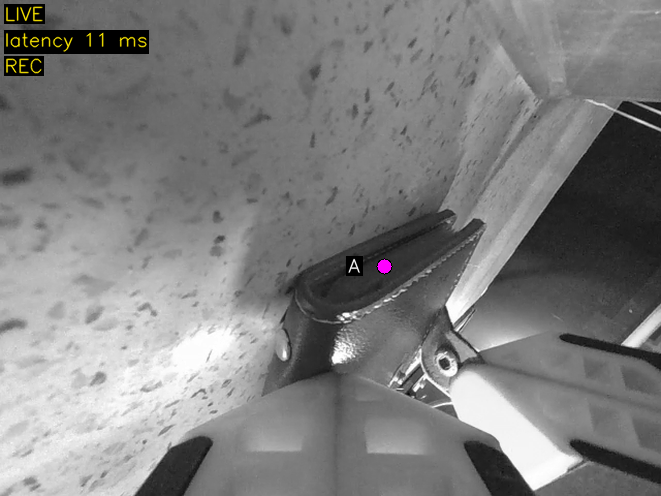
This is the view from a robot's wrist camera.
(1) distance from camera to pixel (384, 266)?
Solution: Approximately 9.5 centimeters.
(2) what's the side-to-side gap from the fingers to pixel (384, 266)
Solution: Right: 1.1 centimeters.
